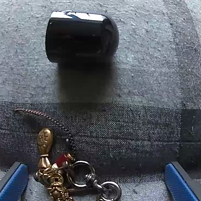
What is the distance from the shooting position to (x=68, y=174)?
0.089 metres

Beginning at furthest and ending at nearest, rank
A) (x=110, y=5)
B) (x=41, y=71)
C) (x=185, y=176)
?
1. (x=110, y=5)
2. (x=41, y=71)
3. (x=185, y=176)

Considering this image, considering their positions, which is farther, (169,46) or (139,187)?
(169,46)

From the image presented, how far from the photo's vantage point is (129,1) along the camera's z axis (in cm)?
13.2

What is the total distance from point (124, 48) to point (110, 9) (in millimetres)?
46

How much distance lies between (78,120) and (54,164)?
3.0 centimetres

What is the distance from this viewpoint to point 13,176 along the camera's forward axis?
0.079m

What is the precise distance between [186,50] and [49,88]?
0.107 m

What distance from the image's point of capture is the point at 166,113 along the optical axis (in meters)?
0.100

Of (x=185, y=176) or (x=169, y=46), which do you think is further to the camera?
(x=169, y=46)

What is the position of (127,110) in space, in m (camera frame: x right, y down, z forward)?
(0.017, 0.006, 0.102)

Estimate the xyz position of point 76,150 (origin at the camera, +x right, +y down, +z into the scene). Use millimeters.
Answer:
(-14, 30, 95)

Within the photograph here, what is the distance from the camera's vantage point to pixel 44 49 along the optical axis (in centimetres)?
11.7

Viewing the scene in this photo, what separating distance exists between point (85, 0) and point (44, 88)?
9.1 centimetres

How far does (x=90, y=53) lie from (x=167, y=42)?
0.063 metres

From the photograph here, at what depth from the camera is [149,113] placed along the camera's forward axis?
0.101 metres

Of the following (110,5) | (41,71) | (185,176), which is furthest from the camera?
(110,5)

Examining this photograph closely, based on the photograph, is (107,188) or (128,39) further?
(128,39)

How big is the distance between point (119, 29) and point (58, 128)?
3.42 inches

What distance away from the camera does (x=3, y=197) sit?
6.4cm

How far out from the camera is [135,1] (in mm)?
133

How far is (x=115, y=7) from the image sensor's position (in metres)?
0.130

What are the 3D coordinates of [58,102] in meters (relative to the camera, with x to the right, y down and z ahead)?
(-0.027, 0.001, 0.104)
